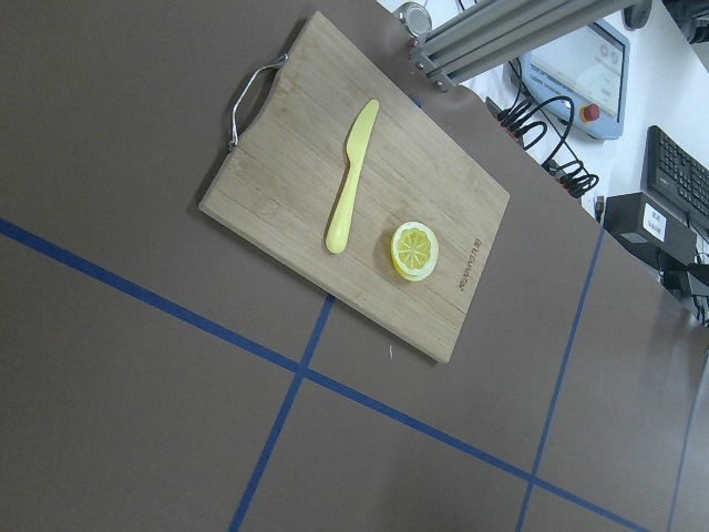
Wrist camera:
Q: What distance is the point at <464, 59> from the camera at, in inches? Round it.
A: It's 22 in away.
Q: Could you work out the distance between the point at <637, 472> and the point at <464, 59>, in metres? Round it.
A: Straight line: 0.72 m.
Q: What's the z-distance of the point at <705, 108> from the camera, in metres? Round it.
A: It's about 1.26 m away.
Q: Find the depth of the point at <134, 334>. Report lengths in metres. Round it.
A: Close to 0.43 m.
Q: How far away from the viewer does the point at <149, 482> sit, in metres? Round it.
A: That's 0.43 m.
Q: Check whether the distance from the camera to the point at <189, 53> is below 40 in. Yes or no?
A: Yes.
